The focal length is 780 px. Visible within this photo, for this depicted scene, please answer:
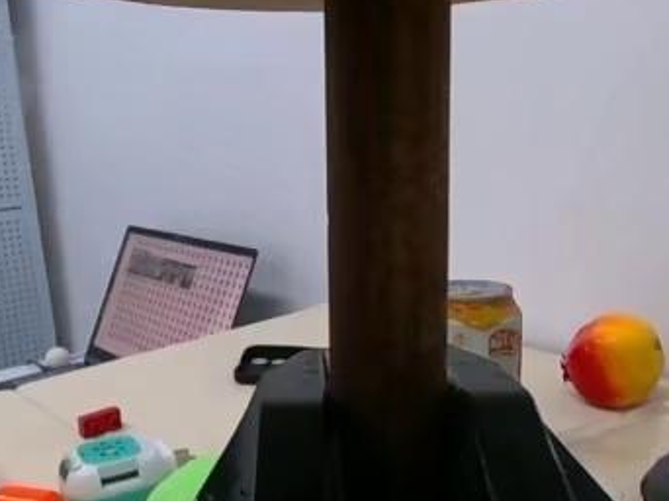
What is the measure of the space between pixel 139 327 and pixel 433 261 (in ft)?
3.84

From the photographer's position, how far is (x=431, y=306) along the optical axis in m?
0.08

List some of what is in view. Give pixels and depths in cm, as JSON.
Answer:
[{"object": "pole", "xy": [384, 128], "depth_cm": 7.6}]

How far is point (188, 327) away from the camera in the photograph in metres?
1.09

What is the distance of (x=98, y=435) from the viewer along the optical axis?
1.904 ft

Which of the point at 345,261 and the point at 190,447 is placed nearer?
the point at 345,261

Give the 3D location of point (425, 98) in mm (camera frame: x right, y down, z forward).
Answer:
(9, -15, 77)

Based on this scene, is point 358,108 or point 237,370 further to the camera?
point 237,370

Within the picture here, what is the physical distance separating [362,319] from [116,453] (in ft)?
1.41

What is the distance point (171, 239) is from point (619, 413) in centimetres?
77.5

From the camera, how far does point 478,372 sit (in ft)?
0.28

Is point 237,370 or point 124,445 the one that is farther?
point 237,370

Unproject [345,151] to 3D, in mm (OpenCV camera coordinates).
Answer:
(1, -10, 77)

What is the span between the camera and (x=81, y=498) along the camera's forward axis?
44.3 cm

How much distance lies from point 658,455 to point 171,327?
30.06 inches

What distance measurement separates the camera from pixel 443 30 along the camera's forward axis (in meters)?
0.08

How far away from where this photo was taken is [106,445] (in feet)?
1.56

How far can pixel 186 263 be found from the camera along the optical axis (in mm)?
1143
